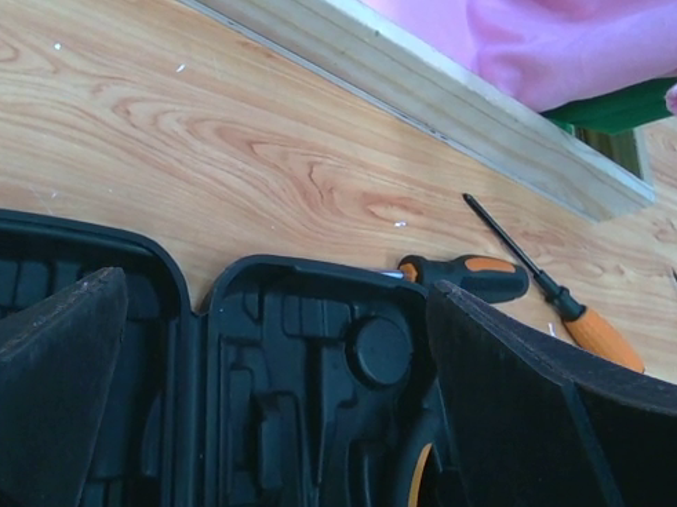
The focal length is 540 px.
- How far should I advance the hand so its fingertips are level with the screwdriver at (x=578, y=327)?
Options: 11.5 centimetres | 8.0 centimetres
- 11.5 centimetres
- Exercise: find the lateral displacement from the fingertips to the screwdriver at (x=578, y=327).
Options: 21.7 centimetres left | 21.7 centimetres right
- 21.7 centimetres right
